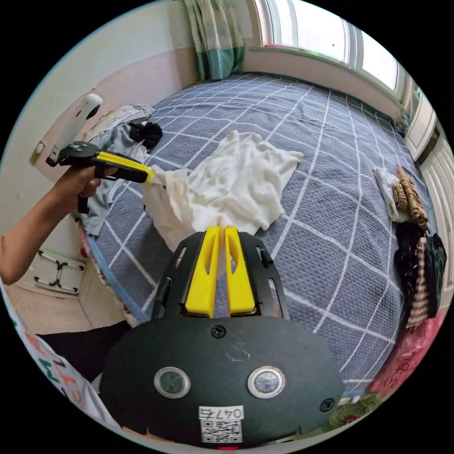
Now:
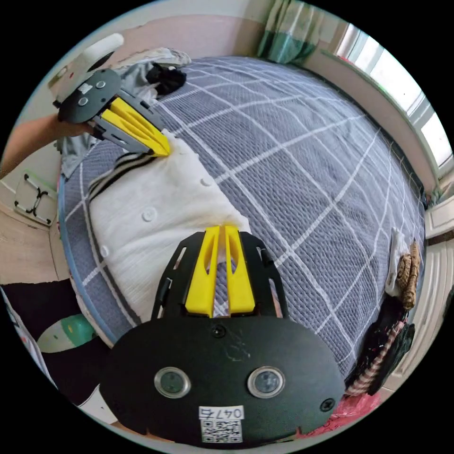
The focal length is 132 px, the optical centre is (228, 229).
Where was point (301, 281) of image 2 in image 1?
[308, 236]
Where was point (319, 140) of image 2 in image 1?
[281, 134]
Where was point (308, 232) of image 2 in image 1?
[298, 202]
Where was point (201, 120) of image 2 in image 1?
[192, 159]
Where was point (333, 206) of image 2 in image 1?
[309, 177]
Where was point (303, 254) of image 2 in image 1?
[301, 218]
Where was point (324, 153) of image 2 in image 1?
[287, 143]
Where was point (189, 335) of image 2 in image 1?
on the gripper
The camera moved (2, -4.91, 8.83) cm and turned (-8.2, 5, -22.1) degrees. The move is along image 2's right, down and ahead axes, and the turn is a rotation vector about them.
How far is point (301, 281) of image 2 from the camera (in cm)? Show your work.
Match in image 1: (308, 236)
Lens distortion: too large to triangulate
Depth by eye ~ 19.9 cm
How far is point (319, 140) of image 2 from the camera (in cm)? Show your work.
Match in image 1: (281, 134)
Lens distortion: too large to triangulate
Depth by eye ~ 28.2 cm
